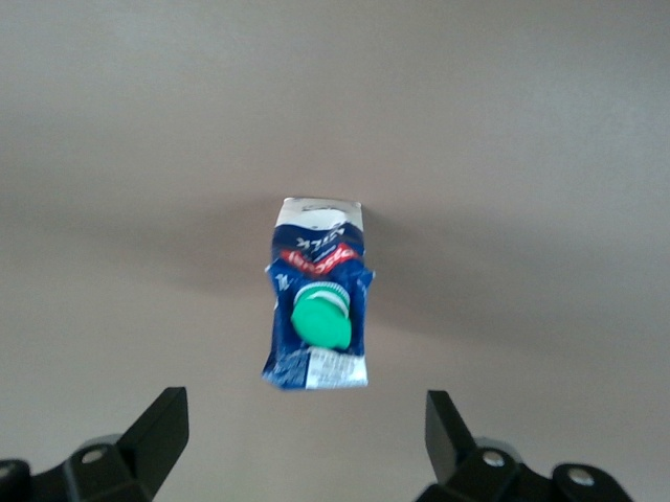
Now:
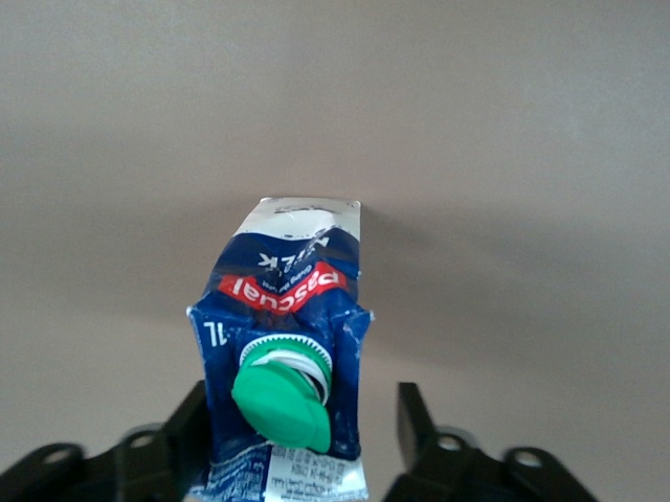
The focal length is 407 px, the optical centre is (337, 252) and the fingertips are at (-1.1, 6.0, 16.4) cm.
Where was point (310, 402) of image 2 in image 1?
[339, 319]
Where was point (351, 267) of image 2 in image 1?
[359, 248]
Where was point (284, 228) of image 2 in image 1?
[311, 221]
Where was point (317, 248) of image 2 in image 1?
[337, 235]
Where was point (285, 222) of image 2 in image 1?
[311, 217]
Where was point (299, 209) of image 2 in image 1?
[320, 208]
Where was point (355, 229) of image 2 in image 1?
[360, 224]
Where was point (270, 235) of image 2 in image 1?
[302, 226]
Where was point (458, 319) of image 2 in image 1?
[435, 297]
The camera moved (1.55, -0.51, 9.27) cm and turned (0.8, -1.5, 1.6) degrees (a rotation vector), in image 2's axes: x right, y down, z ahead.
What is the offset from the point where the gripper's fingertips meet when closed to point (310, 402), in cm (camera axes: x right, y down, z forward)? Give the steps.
Match in image 1: (339, 319)
Lens distortion: small
Corrected for the turn = (339, 319) rotated by (-0.8, 1.5, -1.6) degrees = (352, 325)
Parallax in y = 325 − 402 = -77 px
Pixels from centre = 325 − 252 = 73 px
Depth = (focal length × move down − pixels from centre × move ahead) / parallax = (407 × (-0.51) − 73 × 9.27) / (-77) = (-207.57 − 676.71) / (-77) = -884.28 / (-77) = 11.5 cm
Right of the camera = (x − centre x) × depth / focal length = (310 − 337) × 11.5 / 407 = -0.8 cm
Down from the camera = (y − centre y) × depth / focal length = (402 − 252) × 11.5 / 407 = 4.2 cm
From the fingertips = (right, down, depth) − fingertips = (-0.8, 4.2, 11.5) − (-1.1, 6.0, 16.4) = (0.3, -1.8, -4.9) cm
Between the fingers? no
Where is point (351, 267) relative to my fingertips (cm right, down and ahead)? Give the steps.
Match in image 1: (359, 248)
Lens distortion: small
Corrected for the turn = (359, 248) rotated by (-0.8, 1.5, -1.6) degrees = (370, 253)
Parallax in x = 370 − 351 = 19 px
Pixels from centre = 370 − 337 = 33 px
Depth = (focal length × move right − pixels from centre × move ahead) / parallax = (407 × 1.55 − 33 × 9.27) / 19 = (630.85 − 305.91) / 19 = 324.94 / 19 = 17.1 cm
Right of the camera = (x − centre x) × depth / focal length = (351 − 337) × 17.1 / 407 = 0.6 cm
Down from the camera = (y − centre y) × depth / focal length = (267 − 252) × 17.1 / 407 = 0.6 cm
From the fingertips = (right, down, depth) − fingertips = (0.6, 0.6, 17.1) − (-1.1, 6.0, 16.4) = (1.7, -5.4, 0.7) cm
Between the fingers? no
